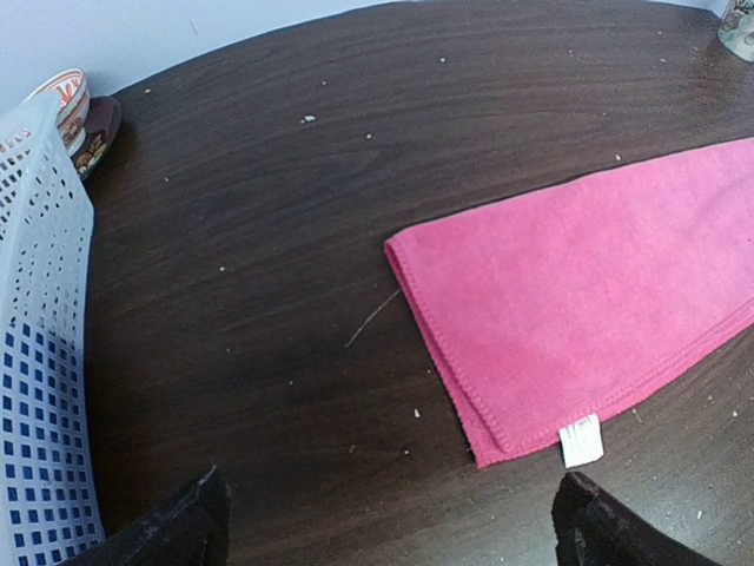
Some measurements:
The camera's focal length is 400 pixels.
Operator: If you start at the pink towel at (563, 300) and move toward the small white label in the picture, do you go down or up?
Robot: Down
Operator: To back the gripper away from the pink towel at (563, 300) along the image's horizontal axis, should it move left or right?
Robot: Left
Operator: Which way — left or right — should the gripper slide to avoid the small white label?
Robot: Left
